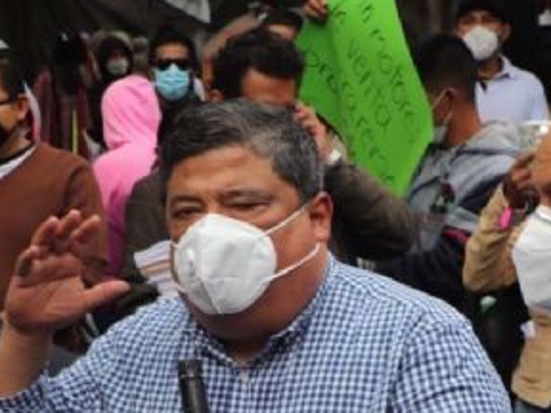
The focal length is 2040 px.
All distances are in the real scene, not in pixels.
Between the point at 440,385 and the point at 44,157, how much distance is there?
3.59 m

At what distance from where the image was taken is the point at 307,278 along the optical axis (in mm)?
3397

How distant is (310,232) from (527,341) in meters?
1.86

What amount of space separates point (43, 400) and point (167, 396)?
25 cm

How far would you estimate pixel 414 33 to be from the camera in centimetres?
1539

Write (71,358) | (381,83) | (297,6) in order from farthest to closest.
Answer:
(297,6), (381,83), (71,358)

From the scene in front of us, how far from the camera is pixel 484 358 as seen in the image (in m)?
3.26

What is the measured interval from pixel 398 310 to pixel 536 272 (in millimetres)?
466

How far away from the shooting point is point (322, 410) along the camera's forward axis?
125 inches

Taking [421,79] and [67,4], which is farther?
[67,4]

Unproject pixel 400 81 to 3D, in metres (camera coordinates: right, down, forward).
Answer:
(0.39, -0.39, 6.44)

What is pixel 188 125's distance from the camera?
351 cm

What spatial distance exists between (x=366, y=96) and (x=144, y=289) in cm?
98

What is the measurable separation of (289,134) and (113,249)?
370 cm

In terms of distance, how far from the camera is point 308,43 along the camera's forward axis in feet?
22.6

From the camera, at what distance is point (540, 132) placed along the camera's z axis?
6095 mm

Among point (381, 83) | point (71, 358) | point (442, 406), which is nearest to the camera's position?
point (442, 406)

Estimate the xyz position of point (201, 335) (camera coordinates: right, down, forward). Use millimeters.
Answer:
(-122, 215, 3381)

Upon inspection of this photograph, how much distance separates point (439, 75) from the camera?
22.6ft

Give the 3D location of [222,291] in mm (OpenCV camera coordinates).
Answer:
(-85, 138, 3306)

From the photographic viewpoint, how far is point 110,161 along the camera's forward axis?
7917 millimetres

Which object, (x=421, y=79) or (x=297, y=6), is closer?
(x=421, y=79)

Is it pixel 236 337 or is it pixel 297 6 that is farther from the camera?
pixel 297 6
